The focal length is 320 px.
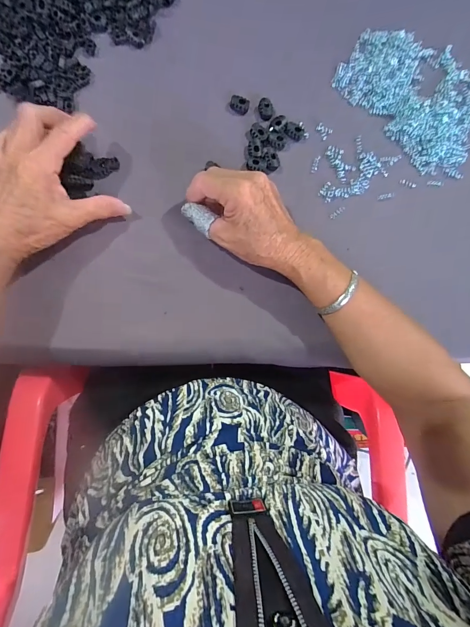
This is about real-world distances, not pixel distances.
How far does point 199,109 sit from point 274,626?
1.579 ft

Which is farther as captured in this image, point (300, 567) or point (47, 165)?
point (47, 165)

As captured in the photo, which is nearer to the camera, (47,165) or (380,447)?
(47,165)

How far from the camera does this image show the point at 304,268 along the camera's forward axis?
30.2 centimetres

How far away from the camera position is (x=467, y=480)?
0.244m

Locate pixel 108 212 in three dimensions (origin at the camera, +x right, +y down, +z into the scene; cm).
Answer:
(-12.5, -9.9, 31.1)

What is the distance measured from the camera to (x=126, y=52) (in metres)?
0.356

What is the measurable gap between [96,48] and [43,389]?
1.231ft

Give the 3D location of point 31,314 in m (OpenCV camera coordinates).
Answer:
(-0.193, 0.001, 0.300)

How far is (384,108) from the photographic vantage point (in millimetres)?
389

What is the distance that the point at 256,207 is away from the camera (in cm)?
28.4

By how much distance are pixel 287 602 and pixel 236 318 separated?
0.790 ft

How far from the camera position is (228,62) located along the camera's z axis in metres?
0.384

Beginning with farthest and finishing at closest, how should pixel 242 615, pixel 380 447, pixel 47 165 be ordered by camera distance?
pixel 380 447 > pixel 47 165 > pixel 242 615

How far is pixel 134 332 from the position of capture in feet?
1.149

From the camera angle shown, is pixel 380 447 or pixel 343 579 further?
pixel 380 447

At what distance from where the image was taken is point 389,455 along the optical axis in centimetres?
36.2

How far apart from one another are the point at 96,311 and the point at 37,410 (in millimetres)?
119

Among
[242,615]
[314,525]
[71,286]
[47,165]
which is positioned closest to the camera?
[242,615]

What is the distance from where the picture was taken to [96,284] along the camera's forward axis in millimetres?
332

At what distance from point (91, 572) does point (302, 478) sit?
6.73 inches

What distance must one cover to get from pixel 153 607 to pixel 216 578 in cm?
3.6

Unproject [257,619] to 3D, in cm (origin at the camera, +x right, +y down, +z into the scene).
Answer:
(1.2, 16.4, 16.9)
